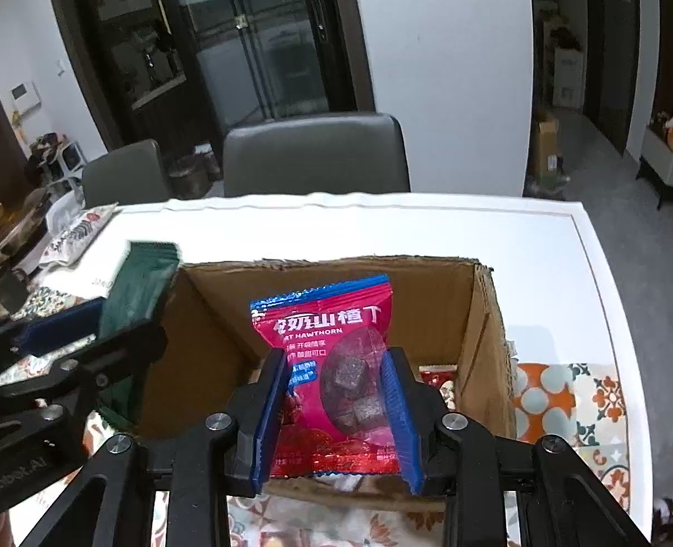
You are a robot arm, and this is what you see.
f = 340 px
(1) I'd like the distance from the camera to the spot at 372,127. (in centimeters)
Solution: Close to 54.4 cm.
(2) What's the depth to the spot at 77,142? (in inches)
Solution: 61.8 in from the camera.
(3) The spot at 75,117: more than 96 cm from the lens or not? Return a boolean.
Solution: true
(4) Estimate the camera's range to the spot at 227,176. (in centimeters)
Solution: Close to 65.7 cm.
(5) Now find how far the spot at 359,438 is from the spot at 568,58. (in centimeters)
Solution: Just about 346.4 cm.
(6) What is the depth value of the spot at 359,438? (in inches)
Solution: It's about 4.2 in away.
